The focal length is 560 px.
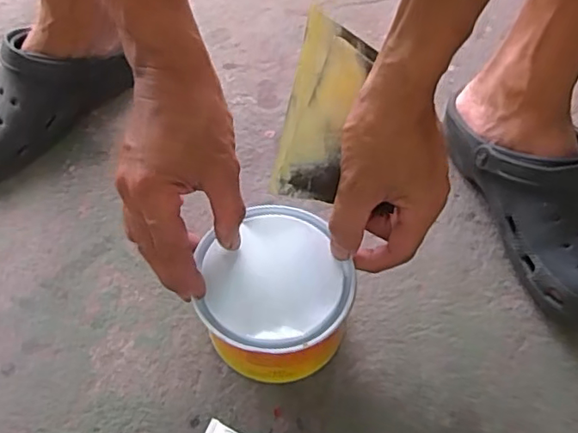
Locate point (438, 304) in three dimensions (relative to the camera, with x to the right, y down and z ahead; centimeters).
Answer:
(13.3, 8.1, 51.1)

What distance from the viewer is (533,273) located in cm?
50.0

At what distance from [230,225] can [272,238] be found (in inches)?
1.70

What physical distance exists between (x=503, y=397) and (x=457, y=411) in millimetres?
41

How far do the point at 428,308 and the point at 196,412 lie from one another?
225 millimetres

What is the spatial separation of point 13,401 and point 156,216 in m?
0.232

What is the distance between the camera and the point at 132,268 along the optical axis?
1.735ft

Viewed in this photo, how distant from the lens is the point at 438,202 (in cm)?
38.3

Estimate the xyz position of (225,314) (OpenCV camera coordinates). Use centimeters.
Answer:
(-4.8, 7.3, 40.7)

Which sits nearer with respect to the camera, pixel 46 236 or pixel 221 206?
pixel 221 206

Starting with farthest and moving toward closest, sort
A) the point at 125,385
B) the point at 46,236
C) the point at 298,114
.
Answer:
the point at 46,236 → the point at 125,385 → the point at 298,114

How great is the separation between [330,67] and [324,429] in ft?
0.926

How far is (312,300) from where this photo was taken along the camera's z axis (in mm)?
413

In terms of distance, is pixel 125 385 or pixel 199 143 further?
pixel 125 385

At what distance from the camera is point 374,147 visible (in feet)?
1.222

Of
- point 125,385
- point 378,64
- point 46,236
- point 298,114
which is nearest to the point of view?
point 378,64

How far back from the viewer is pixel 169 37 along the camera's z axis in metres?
0.346

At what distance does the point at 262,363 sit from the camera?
432mm

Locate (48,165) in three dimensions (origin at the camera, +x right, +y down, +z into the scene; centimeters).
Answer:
(-26.5, -5.5, 60.4)

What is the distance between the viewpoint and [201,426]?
0.442 metres

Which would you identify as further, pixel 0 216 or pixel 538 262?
pixel 0 216

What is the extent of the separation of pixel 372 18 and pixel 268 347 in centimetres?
50.7

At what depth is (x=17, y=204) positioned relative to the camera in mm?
573
